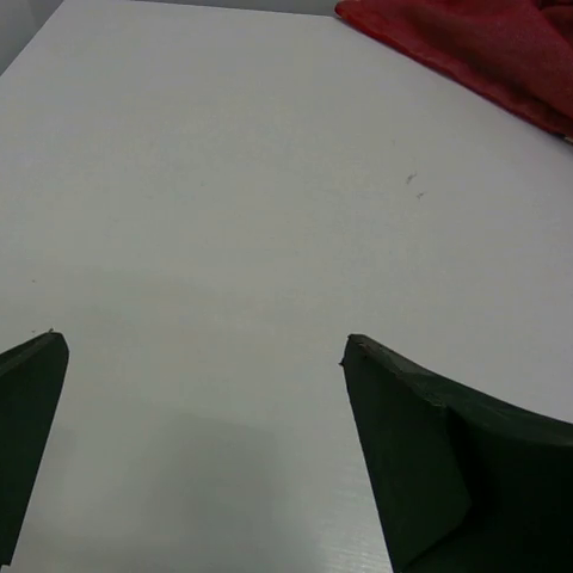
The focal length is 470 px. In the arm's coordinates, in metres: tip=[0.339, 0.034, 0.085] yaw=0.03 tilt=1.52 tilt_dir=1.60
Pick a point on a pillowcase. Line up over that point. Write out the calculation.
Pillowcase: pixel (492, 54)
Where the gripper would land: (227, 441)
Offset right in the image ≈ 0.218 m
Offset up in the image ≈ 0.296 m
Image right, in the arm's axes = (cos(yaw), sin(yaw)) = (cos(0.03), sin(0.03)) = (1.000, 0.030)
Image up, in the arm's axes = (-sin(yaw), cos(yaw)) = (-0.030, 1.000)
Move = offset right × image right + offset up × image up = 0.218 × (1.000, 0.030) + 0.296 × (-0.030, 1.000) = (0.209, 0.303) m
Goal = tip + move = (0.339, 0.034) + (0.209, 0.303) = (0.548, 0.337) m
Distance to move = √(0.209² + 0.303²) = 0.368 m
Lined up before moving (within 0.02 m)? 0.368 ≥ 0.02, so no
